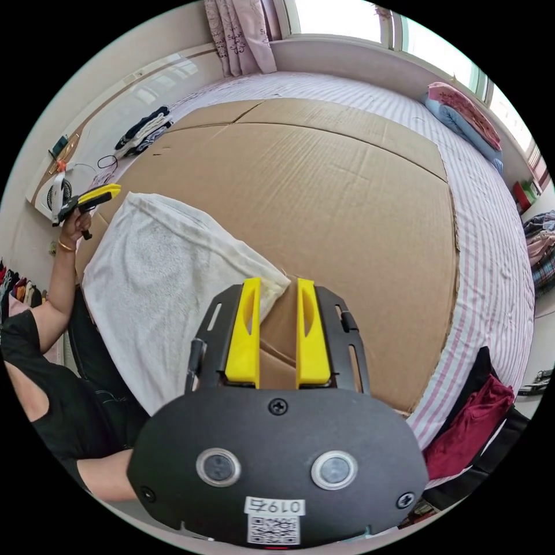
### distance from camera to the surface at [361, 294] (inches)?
7.9 inches

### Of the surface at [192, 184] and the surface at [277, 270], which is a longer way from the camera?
the surface at [192, 184]

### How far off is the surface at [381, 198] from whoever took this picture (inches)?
9.3 inches

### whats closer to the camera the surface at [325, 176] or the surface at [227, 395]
the surface at [227, 395]

